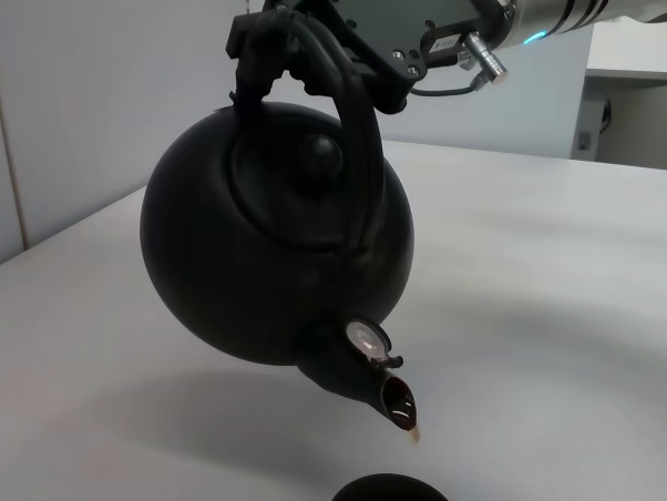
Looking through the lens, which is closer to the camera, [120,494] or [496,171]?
[120,494]

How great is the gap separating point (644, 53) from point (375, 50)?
1859 millimetres

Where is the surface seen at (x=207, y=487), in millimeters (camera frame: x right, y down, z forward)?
(-58, 110, 314)

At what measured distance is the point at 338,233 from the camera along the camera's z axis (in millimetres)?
277

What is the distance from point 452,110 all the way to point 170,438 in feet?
1.90

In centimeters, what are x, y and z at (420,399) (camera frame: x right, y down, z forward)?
(4.8, 8.3, 37.5)

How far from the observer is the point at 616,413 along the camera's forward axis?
0.37m

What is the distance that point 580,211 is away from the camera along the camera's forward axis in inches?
24.91

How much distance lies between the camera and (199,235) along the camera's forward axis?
276mm

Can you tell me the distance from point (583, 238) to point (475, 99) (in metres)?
0.28

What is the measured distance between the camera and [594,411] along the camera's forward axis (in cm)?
36.8

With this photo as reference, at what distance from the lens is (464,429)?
0.35 m

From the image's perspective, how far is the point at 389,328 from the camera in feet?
1.45

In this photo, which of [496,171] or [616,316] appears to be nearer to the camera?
[616,316]

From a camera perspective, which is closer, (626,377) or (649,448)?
(649,448)

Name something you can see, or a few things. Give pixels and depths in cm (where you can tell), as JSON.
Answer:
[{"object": "lid knob", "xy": [321, 154], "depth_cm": 28.0}, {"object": "handle", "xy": [349, 141]}]

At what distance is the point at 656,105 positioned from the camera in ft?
5.95

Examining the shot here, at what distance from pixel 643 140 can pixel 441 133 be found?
1.26 metres
